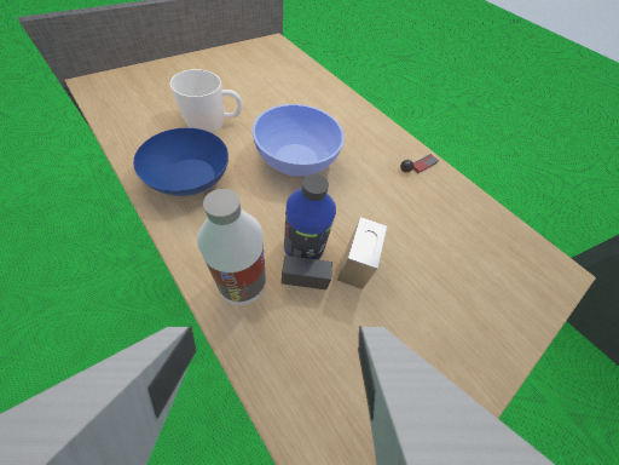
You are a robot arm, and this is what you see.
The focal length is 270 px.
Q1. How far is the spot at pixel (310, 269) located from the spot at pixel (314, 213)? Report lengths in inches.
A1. 3.3 inches.

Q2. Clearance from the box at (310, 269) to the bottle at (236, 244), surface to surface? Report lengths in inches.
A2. 0.8 inches.

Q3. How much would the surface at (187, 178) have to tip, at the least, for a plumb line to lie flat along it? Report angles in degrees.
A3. 90 deg.

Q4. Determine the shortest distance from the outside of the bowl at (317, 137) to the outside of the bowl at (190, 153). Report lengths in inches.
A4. 1.8 inches.

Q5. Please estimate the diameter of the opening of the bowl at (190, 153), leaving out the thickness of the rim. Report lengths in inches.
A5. 5.5 inches.

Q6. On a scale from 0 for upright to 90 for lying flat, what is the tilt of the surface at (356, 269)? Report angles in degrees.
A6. 0 deg.

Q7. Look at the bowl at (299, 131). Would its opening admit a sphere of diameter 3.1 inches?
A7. Yes.

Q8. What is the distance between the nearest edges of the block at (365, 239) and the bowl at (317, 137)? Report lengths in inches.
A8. 4.8 inches.

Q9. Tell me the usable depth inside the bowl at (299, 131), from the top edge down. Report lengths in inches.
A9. 2.4 inches.

